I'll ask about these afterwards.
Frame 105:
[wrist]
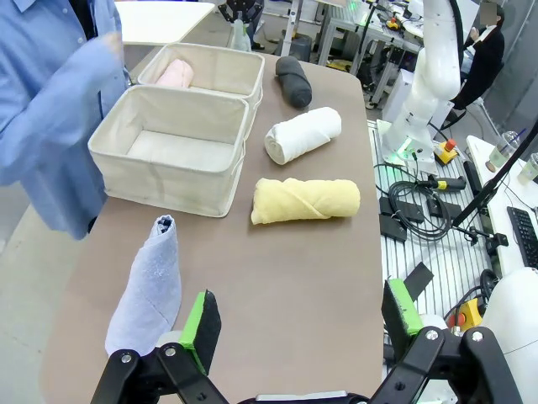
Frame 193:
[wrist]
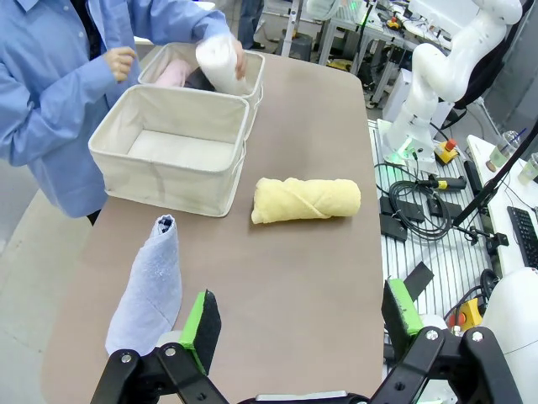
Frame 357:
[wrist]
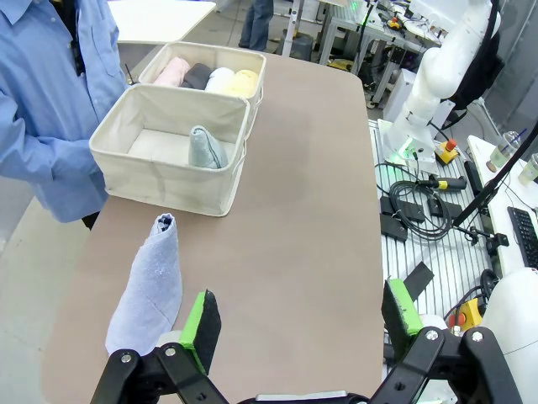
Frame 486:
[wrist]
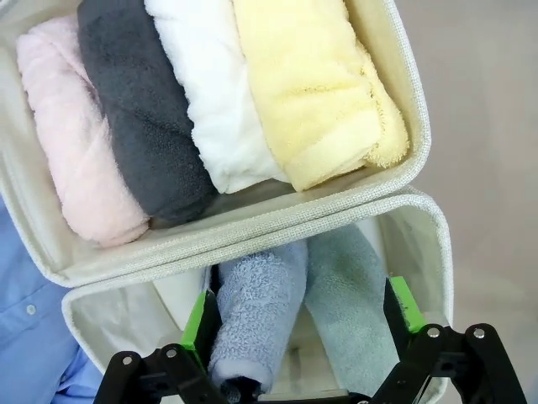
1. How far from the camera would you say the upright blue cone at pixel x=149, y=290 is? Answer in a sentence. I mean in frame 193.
The distance from the camera to the upright blue cone at pixel x=149, y=290 is 0.405 metres.
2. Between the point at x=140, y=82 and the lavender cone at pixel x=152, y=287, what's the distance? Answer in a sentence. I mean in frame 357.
The Euclidean distance from the point at x=140, y=82 to the lavender cone at pixel x=152, y=287 measures 0.484 metres.
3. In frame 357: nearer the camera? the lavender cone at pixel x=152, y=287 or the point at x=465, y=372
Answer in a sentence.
Checking the lavender cone at pixel x=152, y=287 against the point at x=465, y=372, the one with less depth is the point at x=465, y=372.
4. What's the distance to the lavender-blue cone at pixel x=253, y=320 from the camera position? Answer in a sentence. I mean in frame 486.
From the lens, the lavender-blue cone at pixel x=253, y=320 is about 0.127 metres away.
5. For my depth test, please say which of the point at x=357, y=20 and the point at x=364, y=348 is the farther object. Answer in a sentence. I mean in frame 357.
In terms of distance to the camera, between the point at x=357, y=20 and the point at x=364, y=348 the larger belongs to the point at x=357, y=20.
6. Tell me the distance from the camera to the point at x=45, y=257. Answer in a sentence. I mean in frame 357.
From the look of it, the point at x=45, y=257 is 1.303 metres from the camera.
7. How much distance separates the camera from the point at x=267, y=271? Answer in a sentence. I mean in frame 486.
The depth of the point at x=267, y=271 is 0.155 metres.
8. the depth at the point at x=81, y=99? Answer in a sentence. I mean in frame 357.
Relative to the camera, the point at x=81, y=99 sits at a depth of 0.594 metres.
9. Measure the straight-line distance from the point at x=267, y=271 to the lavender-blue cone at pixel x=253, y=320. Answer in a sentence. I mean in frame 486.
As the crow flies, the point at x=267, y=271 to the lavender-blue cone at pixel x=253, y=320 is 0.033 metres.
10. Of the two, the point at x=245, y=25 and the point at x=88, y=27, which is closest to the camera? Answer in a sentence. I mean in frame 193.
Checking the point at x=245, y=25 against the point at x=88, y=27, the one with less depth is the point at x=88, y=27.
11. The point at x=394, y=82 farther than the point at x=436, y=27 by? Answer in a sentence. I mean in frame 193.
Relative to the point at x=436, y=27, the point at x=394, y=82 is further back by 0.535 metres.
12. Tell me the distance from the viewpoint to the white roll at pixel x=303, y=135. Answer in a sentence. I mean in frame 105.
Relative to the camera, the white roll at pixel x=303, y=135 sits at a depth of 0.691 metres.
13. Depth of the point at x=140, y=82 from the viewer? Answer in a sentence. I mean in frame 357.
The estimated depth of the point at x=140, y=82 from the camera is 0.632 metres.
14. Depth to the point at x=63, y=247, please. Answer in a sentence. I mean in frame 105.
The estimated depth of the point at x=63, y=247 from the camera is 1.362 metres.
